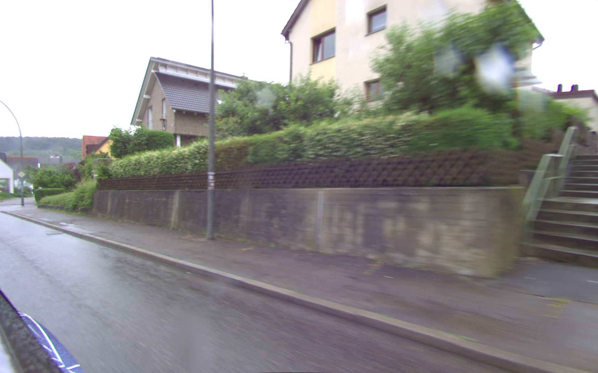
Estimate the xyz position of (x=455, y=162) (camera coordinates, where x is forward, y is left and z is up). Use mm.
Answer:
(4848, -2514, 354)

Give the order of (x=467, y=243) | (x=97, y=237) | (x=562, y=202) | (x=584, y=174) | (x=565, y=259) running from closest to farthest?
(x=467, y=243) → (x=565, y=259) → (x=562, y=202) → (x=584, y=174) → (x=97, y=237)

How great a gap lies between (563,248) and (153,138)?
16.7 meters

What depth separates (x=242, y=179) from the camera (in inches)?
344

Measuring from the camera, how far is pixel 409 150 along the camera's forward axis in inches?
217

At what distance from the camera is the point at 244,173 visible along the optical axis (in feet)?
27.1

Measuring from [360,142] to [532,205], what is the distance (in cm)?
302

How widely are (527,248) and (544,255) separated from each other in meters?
0.24

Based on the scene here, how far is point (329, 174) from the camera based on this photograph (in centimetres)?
663

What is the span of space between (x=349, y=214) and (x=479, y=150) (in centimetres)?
238

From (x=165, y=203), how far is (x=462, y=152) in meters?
9.25

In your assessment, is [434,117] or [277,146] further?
[277,146]

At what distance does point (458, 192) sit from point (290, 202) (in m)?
3.38

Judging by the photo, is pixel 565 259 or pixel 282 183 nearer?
pixel 565 259

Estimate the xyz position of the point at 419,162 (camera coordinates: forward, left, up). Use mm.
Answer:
(5263, -2121, 385)

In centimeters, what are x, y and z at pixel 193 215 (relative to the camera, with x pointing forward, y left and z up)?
(950, 308, -90)

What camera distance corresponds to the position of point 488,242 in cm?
441

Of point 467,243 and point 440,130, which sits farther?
point 440,130

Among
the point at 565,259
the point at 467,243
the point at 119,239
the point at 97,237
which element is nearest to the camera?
the point at 467,243

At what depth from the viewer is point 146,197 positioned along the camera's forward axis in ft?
38.2

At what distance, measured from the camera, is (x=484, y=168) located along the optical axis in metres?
4.59

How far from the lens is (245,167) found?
27.7 ft

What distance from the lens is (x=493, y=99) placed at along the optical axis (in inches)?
208
